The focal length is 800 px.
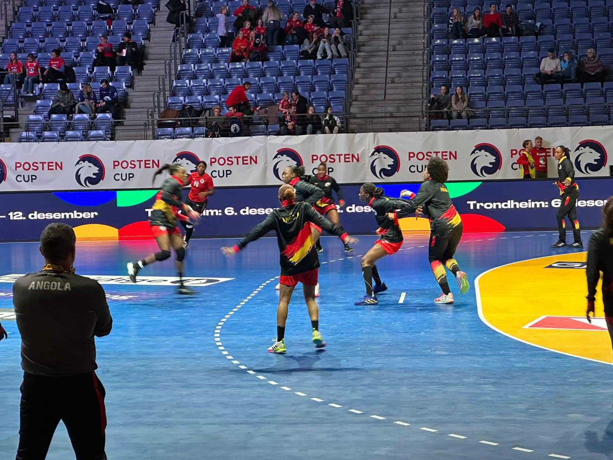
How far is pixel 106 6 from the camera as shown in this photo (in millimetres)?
31592

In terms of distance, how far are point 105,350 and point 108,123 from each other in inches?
694

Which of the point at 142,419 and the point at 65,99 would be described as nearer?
the point at 142,419

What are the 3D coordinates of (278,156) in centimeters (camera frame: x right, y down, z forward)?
(-85, -221, 2417)

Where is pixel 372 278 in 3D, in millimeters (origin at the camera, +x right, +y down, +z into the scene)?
(1198, 879, 14467)

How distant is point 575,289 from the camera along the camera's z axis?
13.4 metres

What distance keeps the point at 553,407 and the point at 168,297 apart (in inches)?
324

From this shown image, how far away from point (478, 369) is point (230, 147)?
1687 cm

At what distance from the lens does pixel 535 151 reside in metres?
23.1

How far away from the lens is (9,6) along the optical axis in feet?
109

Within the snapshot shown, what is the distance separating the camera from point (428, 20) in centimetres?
2871

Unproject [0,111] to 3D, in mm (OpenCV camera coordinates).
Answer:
(-10361, -4022, 27190)

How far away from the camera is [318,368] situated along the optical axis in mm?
8687

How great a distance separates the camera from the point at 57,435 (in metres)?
6.61

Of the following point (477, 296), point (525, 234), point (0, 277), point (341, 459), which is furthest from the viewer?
point (525, 234)

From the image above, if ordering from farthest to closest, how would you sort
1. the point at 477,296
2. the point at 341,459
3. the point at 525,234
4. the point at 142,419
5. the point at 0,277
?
the point at 525,234
the point at 0,277
the point at 477,296
the point at 142,419
the point at 341,459

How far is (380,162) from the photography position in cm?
2395

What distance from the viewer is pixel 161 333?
10.8m

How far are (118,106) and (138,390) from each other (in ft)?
69.0

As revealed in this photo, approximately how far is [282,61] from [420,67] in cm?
477

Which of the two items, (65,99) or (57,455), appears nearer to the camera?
(57,455)

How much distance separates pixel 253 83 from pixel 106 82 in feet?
16.2

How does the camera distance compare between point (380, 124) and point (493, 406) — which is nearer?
point (493, 406)
